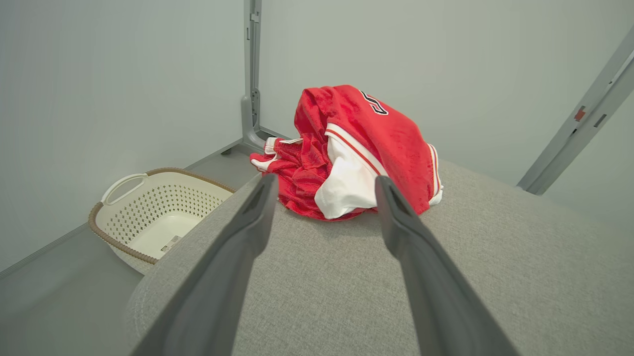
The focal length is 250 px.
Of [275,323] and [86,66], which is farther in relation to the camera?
[86,66]

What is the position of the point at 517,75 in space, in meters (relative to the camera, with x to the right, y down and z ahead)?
(0.509, -0.260, 0.594)

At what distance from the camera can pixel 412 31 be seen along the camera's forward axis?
2.147 feet

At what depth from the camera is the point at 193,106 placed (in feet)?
2.236

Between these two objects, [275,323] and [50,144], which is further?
[50,144]

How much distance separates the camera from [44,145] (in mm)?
416

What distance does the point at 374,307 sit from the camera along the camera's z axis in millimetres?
236

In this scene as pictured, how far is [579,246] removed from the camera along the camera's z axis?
0.334 meters

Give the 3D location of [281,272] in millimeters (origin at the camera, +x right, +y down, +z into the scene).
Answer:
(-36, 97, 253)

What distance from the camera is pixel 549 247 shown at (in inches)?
12.71

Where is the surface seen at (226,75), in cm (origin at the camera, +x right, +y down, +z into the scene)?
(-28.1, -32.0, 74.6)

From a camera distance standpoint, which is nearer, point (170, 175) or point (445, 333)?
point (445, 333)

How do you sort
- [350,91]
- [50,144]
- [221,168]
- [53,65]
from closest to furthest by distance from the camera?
1. [350,91]
2. [53,65]
3. [50,144]
4. [221,168]

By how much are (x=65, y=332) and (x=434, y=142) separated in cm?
100.6

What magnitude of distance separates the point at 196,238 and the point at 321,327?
17.0 cm

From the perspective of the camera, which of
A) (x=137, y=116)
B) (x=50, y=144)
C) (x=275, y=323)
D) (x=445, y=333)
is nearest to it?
(x=445, y=333)

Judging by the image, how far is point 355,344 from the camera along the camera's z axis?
0.698 ft

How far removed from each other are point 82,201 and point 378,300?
633 mm

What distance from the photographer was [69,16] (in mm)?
377

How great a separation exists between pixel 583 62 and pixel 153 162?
3.535 feet

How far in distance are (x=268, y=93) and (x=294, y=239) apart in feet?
2.685

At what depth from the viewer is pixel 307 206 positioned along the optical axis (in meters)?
0.307

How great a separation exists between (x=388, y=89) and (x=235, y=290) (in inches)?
31.31
